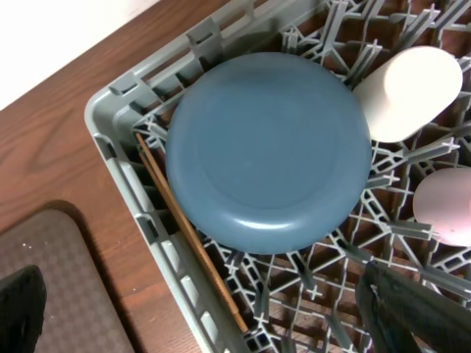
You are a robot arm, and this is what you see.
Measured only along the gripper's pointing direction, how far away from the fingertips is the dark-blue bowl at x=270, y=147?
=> Still 7.3 inches.
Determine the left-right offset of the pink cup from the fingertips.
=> I'd say 8.3 inches to the right.
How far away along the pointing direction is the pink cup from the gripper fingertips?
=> I'd say 5.9 inches.
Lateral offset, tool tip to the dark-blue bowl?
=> Around 2.4 inches to the right.
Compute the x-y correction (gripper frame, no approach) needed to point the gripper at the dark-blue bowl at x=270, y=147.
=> Go 2.4 inches to the right and 0.8 inches down.
